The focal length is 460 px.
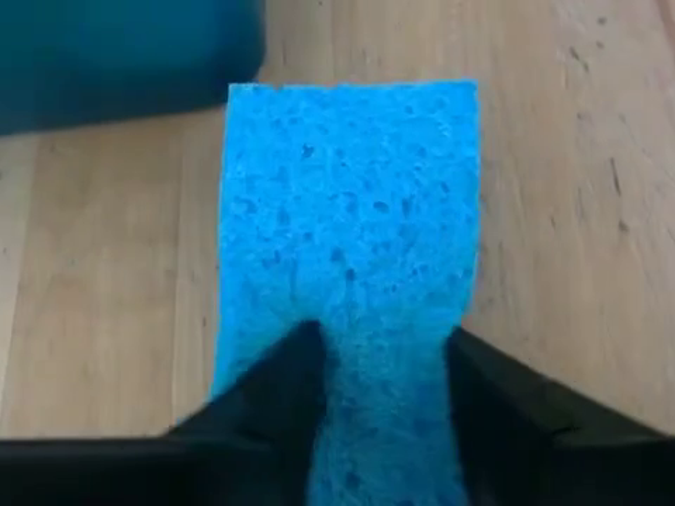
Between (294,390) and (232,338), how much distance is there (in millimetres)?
32

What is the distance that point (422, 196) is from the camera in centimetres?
10.4

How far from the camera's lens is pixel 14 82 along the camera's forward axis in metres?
0.112

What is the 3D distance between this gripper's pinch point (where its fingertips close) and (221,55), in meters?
0.080

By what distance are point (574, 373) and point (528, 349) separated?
0.46 inches

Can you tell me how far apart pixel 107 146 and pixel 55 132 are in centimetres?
1.7

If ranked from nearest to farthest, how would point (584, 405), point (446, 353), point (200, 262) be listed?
point (584, 405), point (446, 353), point (200, 262)

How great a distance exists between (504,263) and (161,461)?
0.322ft

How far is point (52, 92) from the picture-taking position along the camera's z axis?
0.382 feet

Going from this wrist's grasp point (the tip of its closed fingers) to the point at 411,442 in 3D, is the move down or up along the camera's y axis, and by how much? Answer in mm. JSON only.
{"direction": "down", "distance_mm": 19}

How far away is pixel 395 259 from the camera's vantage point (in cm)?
10.1

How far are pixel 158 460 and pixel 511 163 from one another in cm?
11.1

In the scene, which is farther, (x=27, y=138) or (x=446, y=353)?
(x=27, y=138)

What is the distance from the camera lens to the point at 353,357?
0.097 meters

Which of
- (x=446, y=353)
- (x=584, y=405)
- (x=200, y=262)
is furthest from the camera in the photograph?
(x=200, y=262)

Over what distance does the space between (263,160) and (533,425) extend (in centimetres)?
7.8

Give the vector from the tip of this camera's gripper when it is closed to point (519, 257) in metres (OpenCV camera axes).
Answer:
(0.037, -0.019, 0.005)

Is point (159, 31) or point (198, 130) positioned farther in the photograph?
point (198, 130)

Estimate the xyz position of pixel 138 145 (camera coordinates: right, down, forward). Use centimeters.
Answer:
(-5.6, -3.0, 12.7)

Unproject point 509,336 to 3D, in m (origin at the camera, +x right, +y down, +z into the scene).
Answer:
(0.042, 0.020, 0.111)

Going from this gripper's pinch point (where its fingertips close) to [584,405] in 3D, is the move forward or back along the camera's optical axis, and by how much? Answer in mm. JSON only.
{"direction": "back", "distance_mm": 44}

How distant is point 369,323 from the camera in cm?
9.8

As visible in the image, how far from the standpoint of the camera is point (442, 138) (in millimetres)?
106

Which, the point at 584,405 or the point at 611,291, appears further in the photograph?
the point at 611,291

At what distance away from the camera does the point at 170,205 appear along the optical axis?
0.404 feet

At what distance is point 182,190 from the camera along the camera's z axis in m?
0.124

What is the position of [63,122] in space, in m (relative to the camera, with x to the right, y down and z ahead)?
(-0.078, -0.037, 0.127)
